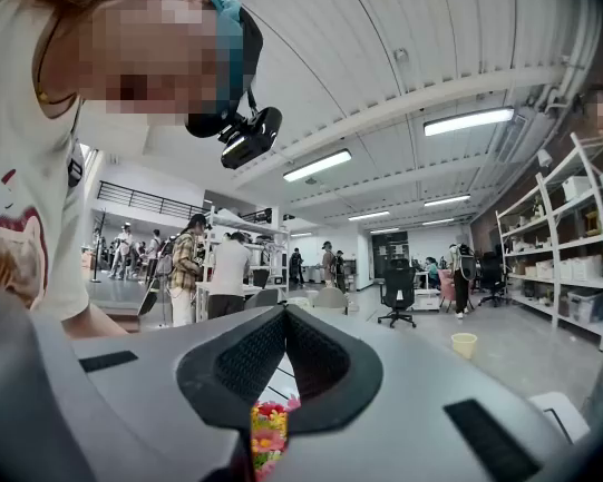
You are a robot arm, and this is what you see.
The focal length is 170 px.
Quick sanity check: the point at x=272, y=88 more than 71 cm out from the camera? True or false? true
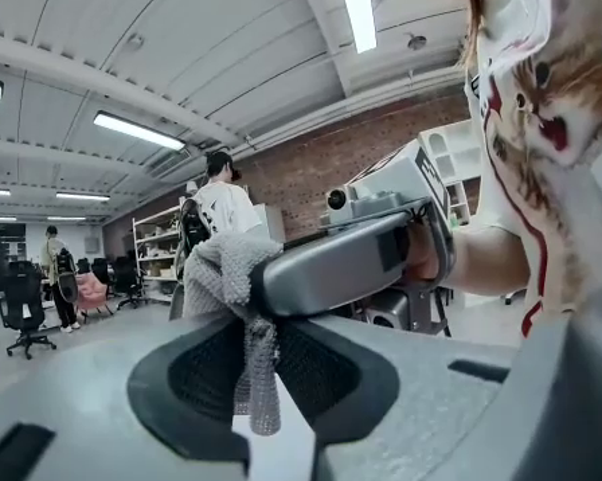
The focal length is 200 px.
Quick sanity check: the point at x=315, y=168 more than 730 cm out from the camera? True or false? false
